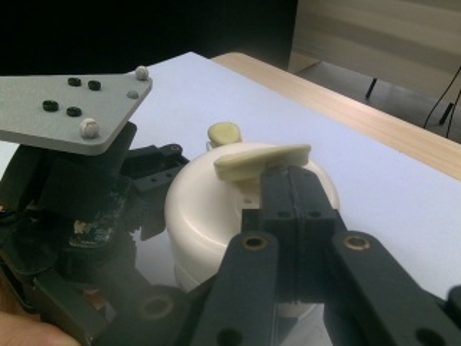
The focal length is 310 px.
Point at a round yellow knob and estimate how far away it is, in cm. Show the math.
Location: (224, 133)
Opposite edges: (209, 137), (240, 129)
Size in the image = sqrt((240 - 209)**2 + (137 - 129)**2) = 32 px
Actual size ~ 1.8 cm
Distance from the camera = focal length * actual size / size in the image = 310 * 1.8 / 32 = 17.4 cm
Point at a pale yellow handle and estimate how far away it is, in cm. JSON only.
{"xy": [262, 162], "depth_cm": 10.2}
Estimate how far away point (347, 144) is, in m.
0.355
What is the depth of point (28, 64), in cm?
66.2
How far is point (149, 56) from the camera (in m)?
0.875
